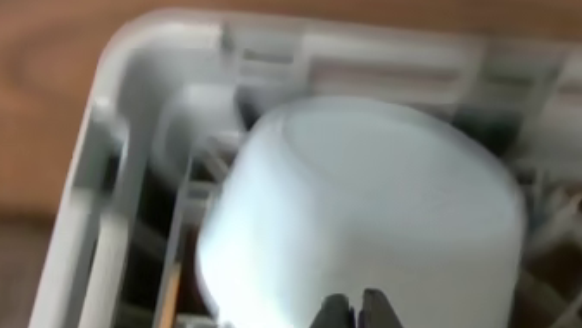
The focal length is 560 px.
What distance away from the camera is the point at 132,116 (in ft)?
0.69

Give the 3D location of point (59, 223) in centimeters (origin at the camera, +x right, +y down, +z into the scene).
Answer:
(-7.1, 1.8, 18.2)

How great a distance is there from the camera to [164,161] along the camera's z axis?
0.25 metres

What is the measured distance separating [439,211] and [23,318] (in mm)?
198

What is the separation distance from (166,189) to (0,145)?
0.10m

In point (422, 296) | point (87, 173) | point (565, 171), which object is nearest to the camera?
point (422, 296)

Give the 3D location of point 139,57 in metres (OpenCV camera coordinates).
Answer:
(-0.053, -0.038, 0.204)

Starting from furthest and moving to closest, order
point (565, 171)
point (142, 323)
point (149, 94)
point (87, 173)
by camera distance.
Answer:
point (565, 171)
point (142, 323)
point (149, 94)
point (87, 173)

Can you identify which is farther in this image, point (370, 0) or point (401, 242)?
point (370, 0)

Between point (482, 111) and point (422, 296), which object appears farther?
point (482, 111)

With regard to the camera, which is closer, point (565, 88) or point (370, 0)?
point (565, 88)

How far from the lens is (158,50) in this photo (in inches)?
8.10

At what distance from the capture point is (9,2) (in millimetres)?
327

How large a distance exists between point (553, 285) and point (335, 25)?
0.18 metres

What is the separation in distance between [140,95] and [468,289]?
0.13 m

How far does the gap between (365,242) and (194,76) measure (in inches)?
3.99

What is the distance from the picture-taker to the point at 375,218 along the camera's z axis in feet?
0.55

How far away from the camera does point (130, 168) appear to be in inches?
8.51

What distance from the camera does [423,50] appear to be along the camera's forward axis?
19.7 centimetres

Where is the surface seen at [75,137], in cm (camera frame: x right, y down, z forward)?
(-11.0, -1.4, 29.8)

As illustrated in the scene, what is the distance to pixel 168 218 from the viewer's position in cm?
26.5

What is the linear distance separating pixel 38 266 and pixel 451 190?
0.20 meters

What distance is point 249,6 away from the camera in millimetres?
322
